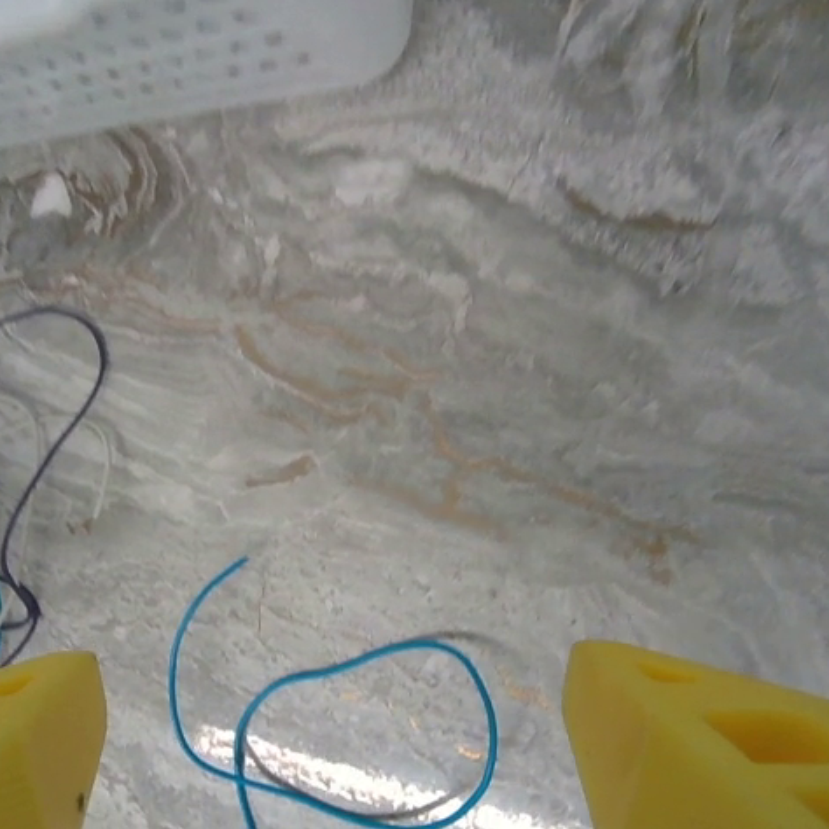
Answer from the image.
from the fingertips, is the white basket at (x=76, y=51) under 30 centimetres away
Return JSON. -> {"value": true}
